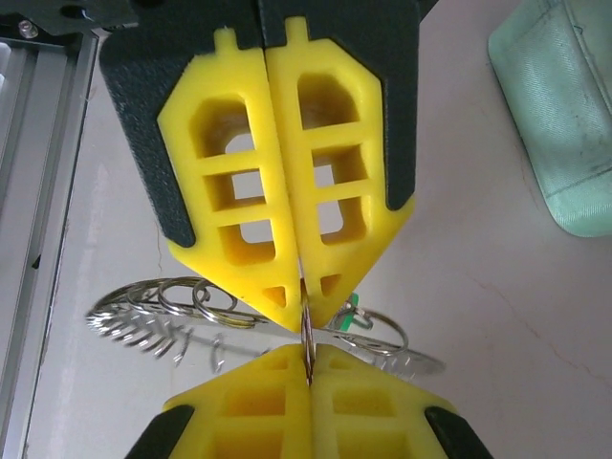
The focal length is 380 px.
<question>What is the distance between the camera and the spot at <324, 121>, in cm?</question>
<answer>That's 8.6cm.</answer>
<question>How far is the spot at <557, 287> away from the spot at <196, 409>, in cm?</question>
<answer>The distance is about 38.9cm.</answer>
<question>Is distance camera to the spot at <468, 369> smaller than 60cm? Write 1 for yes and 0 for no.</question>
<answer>1</answer>
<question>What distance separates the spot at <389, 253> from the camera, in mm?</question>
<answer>It's about 325mm away.</answer>
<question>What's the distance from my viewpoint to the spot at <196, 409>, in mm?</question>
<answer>Maybe 63mm.</answer>
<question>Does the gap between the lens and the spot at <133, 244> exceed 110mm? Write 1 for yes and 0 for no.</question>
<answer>1</answer>
